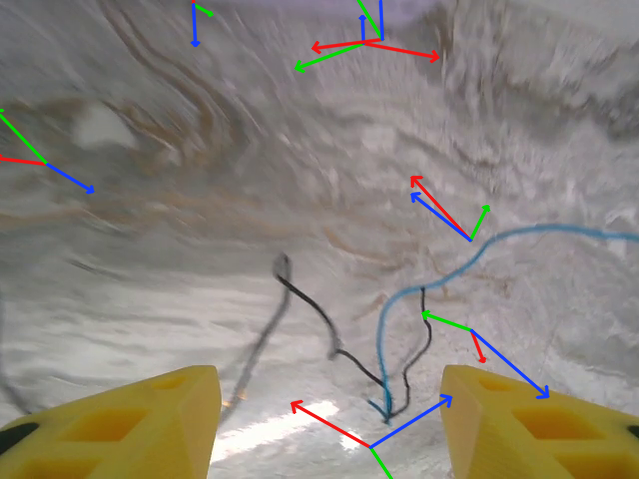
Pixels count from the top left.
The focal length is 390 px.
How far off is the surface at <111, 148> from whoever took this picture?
About 15.7 centimeters.
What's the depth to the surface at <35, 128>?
About 14.6 centimeters.
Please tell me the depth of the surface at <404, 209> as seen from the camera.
About 22.1 centimeters.
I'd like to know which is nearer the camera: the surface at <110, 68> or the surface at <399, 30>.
The surface at <110, 68>.
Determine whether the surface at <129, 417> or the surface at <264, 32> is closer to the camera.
The surface at <129, 417>.
